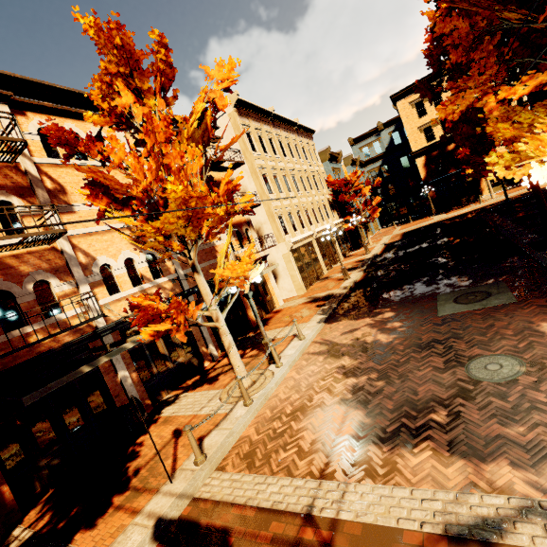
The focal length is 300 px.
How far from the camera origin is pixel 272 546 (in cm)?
436

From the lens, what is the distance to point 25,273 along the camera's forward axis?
878 centimetres

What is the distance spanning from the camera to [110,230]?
11.3m

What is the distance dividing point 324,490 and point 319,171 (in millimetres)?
29678

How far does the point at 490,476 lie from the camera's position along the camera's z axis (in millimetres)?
4115

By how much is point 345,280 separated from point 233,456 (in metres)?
14.3

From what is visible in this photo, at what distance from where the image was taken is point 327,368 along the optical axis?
896 cm

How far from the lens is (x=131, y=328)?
11.1m

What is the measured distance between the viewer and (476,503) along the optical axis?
3845 millimetres

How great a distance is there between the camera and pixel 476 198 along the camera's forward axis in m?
34.8

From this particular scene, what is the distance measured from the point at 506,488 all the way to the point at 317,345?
723cm

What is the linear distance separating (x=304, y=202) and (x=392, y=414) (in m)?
21.0

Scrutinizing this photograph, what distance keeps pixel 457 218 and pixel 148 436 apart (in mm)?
29747

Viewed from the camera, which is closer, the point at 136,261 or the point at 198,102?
the point at 198,102

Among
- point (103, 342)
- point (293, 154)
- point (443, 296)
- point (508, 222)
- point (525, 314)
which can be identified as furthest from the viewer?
point (293, 154)

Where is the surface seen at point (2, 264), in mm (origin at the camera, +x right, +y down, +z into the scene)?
(-7483, -254, 8405)

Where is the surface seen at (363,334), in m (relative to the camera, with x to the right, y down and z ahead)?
(3.09, 2.08, 10.36)

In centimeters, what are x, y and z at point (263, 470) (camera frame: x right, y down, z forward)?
(-19, 382, 590)

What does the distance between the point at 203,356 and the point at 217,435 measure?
6102 mm

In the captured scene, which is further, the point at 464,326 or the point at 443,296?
the point at 443,296

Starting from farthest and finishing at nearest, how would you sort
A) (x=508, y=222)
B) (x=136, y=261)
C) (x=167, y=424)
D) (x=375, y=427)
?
(x=508, y=222) > (x=136, y=261) > (x=167, y=424) > (x=375, y=427)

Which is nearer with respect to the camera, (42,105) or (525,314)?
(525,314)

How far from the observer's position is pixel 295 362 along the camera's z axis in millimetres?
10261
